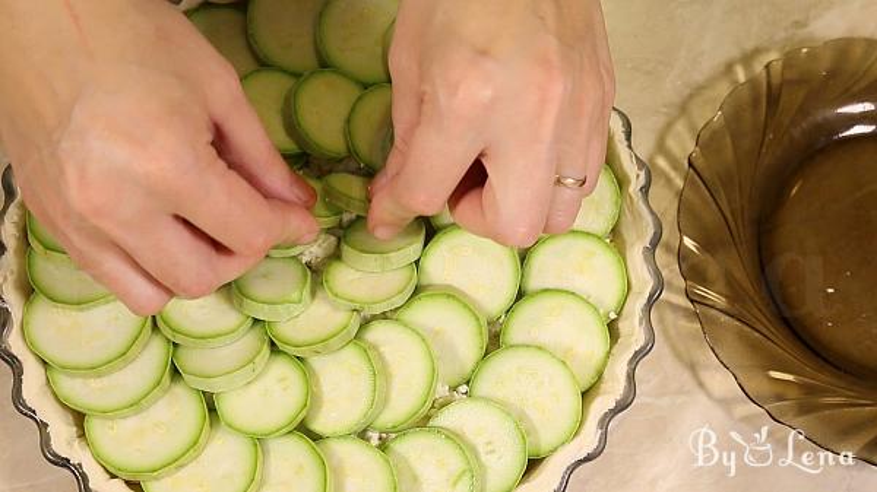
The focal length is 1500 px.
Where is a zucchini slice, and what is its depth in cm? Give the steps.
Location: (152, 435)
Endpoints: (95, 457), (206, 415)
Size in the image = √((206 − 95)² + (457 − 415)²) = 119 px
Real size ≈ 5.3 cm
Depth = focal length × real size / size in the image = 1500 × 5.3 / 119 = 66.8 cm
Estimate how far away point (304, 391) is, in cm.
67.4
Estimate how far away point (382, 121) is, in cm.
70.0
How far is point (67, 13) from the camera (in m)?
0.55
